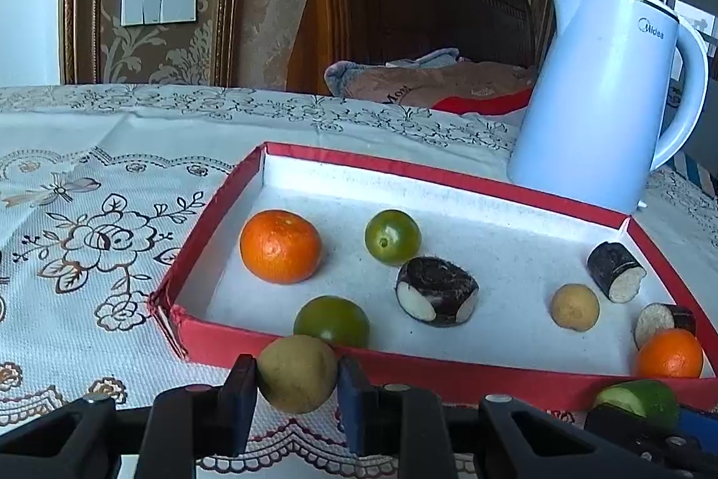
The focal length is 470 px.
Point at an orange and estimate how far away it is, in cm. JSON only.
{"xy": [280, 246], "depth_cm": 23.6}
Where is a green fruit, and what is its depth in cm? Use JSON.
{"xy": [393, 236], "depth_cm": 26.4}
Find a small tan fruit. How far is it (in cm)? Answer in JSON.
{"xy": [575, 307], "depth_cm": 22.7}
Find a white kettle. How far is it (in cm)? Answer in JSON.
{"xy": [608, 100], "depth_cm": 33.0}
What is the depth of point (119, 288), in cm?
23.6
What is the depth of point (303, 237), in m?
0.241
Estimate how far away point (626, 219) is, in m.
0.316
